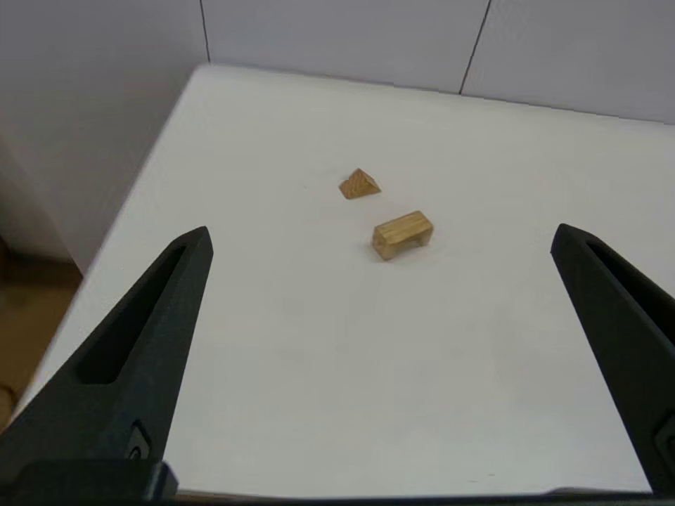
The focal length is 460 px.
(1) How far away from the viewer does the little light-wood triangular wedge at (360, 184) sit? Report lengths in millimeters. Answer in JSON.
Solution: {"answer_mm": 543}
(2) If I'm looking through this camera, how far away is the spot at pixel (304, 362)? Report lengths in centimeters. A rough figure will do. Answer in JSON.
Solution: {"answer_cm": 41}
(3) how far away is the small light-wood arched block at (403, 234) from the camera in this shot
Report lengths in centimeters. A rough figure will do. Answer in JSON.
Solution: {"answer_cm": 48}
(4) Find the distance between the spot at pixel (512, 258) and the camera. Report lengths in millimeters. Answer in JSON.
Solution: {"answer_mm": 511}
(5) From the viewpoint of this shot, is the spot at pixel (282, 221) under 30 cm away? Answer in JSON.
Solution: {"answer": false}
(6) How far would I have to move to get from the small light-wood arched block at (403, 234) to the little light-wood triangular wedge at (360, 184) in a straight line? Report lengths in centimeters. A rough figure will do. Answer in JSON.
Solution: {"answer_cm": 10}
